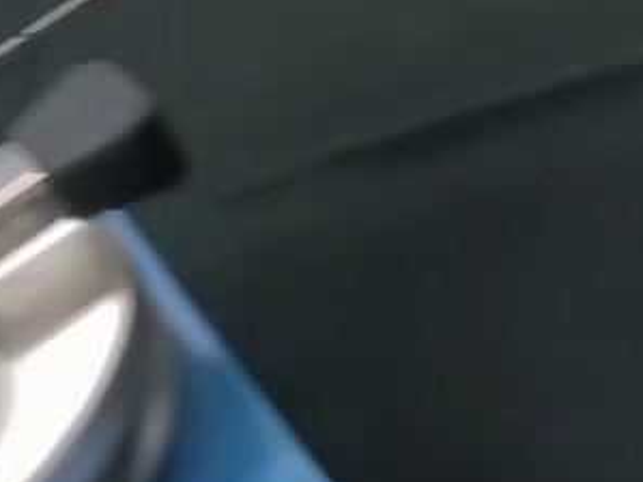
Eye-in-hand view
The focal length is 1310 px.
- the surface at [140, 429] camera depth: 286 mm
- farther from lens, the surface at [265, 465] or the surface at [596, 54]: the surface at [596, 54]
- the surface at [261, 7] to the surface at [596, 54] dist: 176 mm
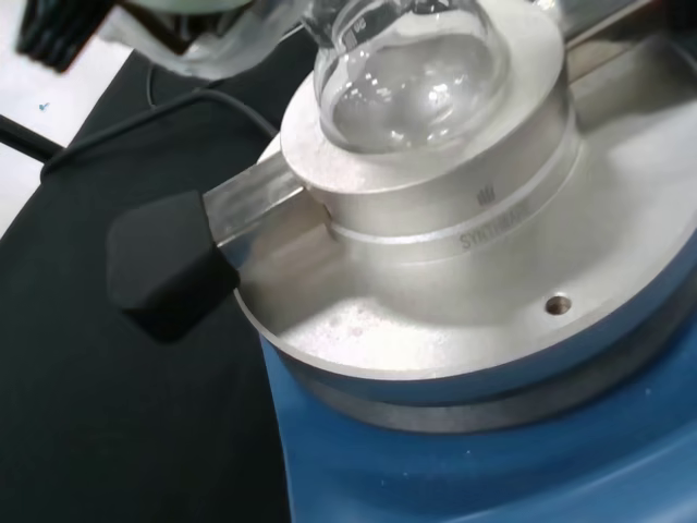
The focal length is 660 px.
- the surface at [431, 230] camera depth: 164 mm
- farther from lens, the surface at [303, 470] or the surface at [411, 190]: the surface at [303, 470]
- the surface at [303, 470] to the surface at [642, 483] dist: 90 mm
